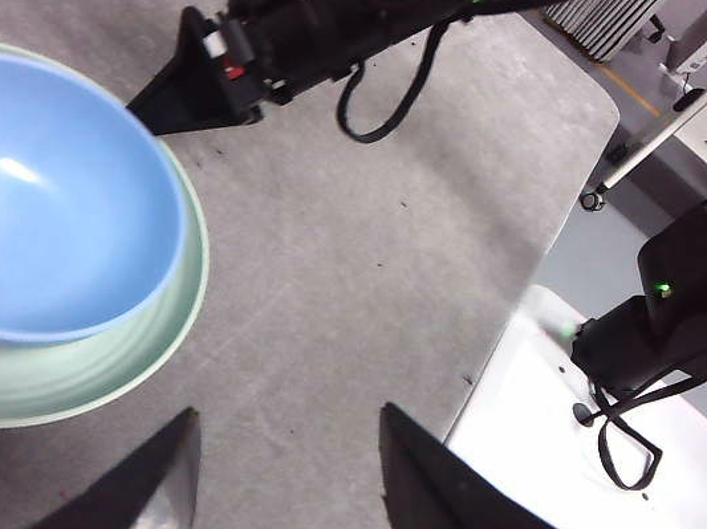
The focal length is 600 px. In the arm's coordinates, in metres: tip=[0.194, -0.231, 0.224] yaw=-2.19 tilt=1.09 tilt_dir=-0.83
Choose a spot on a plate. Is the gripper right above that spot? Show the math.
Plate: pixel (17, 385)
Where the gripper would land: below the picture
Gap right in the picture ~ -0.067 m
Gap up in the picture ~ 0.072 m
Picture right, in the arm's axes = (cos(yaw), sin(yaw)) = (cos(-2.19), sin(-2.19)) = (-0.580, -0.814)
Picture up, in the arm's axes = (-sin(yaw), cos(yaw)) = (0.814, -0.580)
Move = gap right * picture right + gap up * picture up = -0.067 * (-0.580, -0.814) + 0.072 * (0.814, -0.580) = (0.097, 0.013) m
Target = tip + move = (0.194, -0.231) + (0.097, 0.013) = (0.291, -0.218) m
Length of the move = sqrt(0.097**2 + 0.013**2) = 0.098 m
Lined up (within 0.02 m)? 0.098 >= 0.02, so no
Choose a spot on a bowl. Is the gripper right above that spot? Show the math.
Bowl: pixel (4, 199)
Where the gripper would land: below the picture
Gap right in the picture ~ -0.098 m
Gap up in the picture ~ 0.162 m
Picture right, in the arm's axes = (cos(yaw), sin(yaw)) = (cos(-2.19), sin(-2.19)) = (-0.580, -0.814)
Picture up, in the arm's axes = (-sin(yaw), cos(yaw)) = (0.814, -0.580)
Move = gap right * picture right + gap up * picture up = -0.098 * (-0.580, -0.814) + 0.162 * (0.814, -0.580) = (0.189, -0.014) m
Target = tip + move = (0.194, -0.231) + (0.189, -0.014) = (0.383, -0.245) m
Length of the move = sqrt(0.189**2 + (-0.014)**2) = 0.190 m
Lined up (within 0.02 m)? 0.190 >= 0.02, so no
